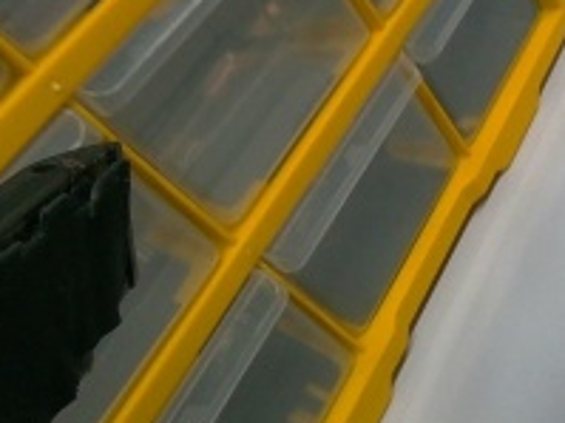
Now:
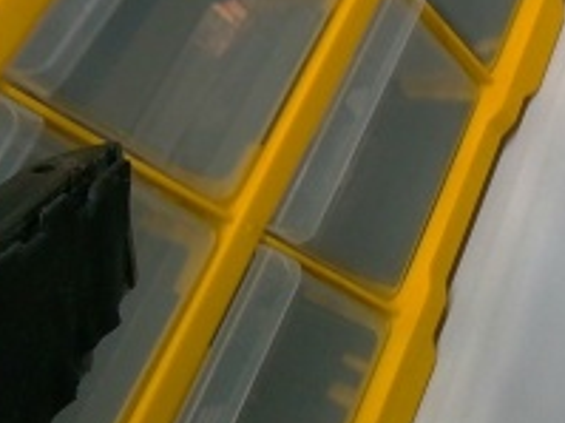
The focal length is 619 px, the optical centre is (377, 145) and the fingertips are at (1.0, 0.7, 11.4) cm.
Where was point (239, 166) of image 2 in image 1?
[246, 198]
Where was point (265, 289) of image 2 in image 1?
[255, 308]
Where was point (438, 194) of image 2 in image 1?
[410, 249]
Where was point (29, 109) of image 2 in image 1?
[92, 126]
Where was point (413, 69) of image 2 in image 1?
[401, 135]
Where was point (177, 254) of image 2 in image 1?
[180, 265]
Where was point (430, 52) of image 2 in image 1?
[419, 122]
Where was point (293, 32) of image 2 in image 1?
[303, 89]
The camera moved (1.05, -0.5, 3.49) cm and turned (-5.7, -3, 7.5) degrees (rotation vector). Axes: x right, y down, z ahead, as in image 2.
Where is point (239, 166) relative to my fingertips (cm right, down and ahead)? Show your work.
Match in image 1: (246, 198)
Lens distortion: small
Corrected for the turn = (246, 198) rotated by (5.7, 3, -7.5) degrees = (284, 151)
Shift in x = 284 − 239 = 45 px
Pixels from centre = 284 − 377 = -93 px
Depth = (focal length × move right − pixels from centre × move ahead) ÷ shift = (619 × 1.05 − (-93) × 3.49) ÷ 45 = (649.95 − (-324.57)) ÷ 45 = 974.52 ÷ 45 = 21.7 cm
Right of the camera = (x − centre x) × depth ÷ focal length = (239 − 377) × 21.7 ÷ 619 = -4.8 cm
Down from the camera = (y − centre y) × depth ÷ focal length = (166 − 145) × 21.7 ÷ 619 = 0.7 cm
From the fingertips = (right, down, depth) − fingertips = (-4.8, 0.7, 21.7) − (1.0, 0.7, 11.4) = (-5.8, 0.0, 10.3) cm
If I closed now, would that point be between the fingertips? no
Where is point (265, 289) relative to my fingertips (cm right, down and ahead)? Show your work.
Match in image 1: (255, 308)
Lens distortion: small
Corrected for the turn = (255, 308) rotated by (5.7, 3, -7.5) degrees = (308, 255)
Shift in x = 308 − 265 = 43 px
Pixels from centre = 308 − 377 = -69 px
Depth = (focal length × move right − pixels from centre × move ahead) ÷ shift = (619 × 1.05 − (-69) × 3.49) ÷ 43 = (649.95 − (-240.81)) ÷ 43 = 890.76 ÷ 43 = 20.7 cm
Right of the camera = (x − centre x) × depth ÷ focal length = (265 − 377) × 20.7 ÷ 619 = -3.7 cm
Down from the camera = (y − centre y) × depth ÷ focal length = (289 − 145) × 20.7 ÷ 619 = 4.8 cm
From the fingertips = (right, down, depth) − fingertips = (-3.7, 4.8, 20.7) − (1.0, 0.7, 11.4) = (-4.7, 4.1, 9.3) cm
If I closed now, would that point be between the fingertips? no
